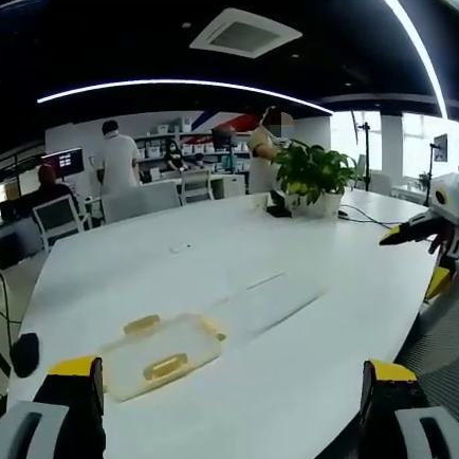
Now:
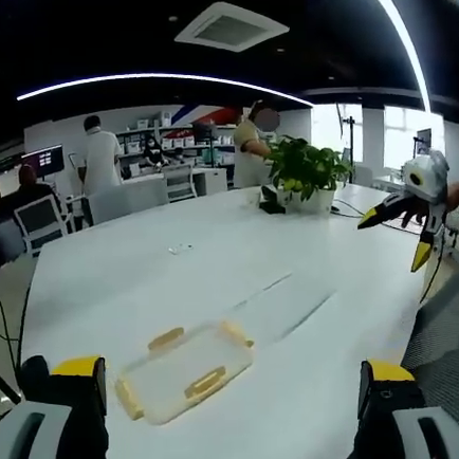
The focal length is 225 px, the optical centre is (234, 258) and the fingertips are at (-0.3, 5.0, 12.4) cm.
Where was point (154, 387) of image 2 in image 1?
[122, 367]
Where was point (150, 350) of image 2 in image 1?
[126, 334]
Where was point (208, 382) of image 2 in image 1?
[168, 366]
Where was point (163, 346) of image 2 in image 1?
[138, 331]
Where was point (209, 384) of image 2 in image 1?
[170, 369]
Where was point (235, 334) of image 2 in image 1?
[208, 328]
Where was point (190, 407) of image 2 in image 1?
[151, 389]
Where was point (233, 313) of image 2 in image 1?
[212, 308]
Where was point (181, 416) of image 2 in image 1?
[143, 395]
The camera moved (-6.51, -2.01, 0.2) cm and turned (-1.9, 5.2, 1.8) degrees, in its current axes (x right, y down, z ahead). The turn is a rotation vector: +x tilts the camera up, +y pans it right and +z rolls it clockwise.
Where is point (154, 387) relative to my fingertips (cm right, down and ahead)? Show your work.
In image 1: (122, 367)
Lens distortion: too large to triangulate
Depth by eye ≈ 24.7 cm
Right of the camera ≈ -10.6 cm
Down from the camera ≈ 17.0 cm
From the fingertips = (right, down, depth) - fingertips = (-10.6, 17.0, 24.7) - (-0.3, 5.0, 12.4) = (-10.3, 12.0, 12.3) cm
Is that point where the fingertips would close? no
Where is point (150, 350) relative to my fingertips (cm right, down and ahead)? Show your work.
In image 1: (126, 334)
Lens distortion: too large to triangulate
Depth by eye ≈ 28.4 cm
Right of the camera ≈ -12.0 cm
Down from the camera ≈ 13.1 cm
From the fingertips = (right, down, depth) - fingertips = (-12.0, 13.1, 28.4) - (-0.3, 5.0, 12.4) = (-11.7, 8.1, 16.0) cm
Is that point where the fingertips would close? no
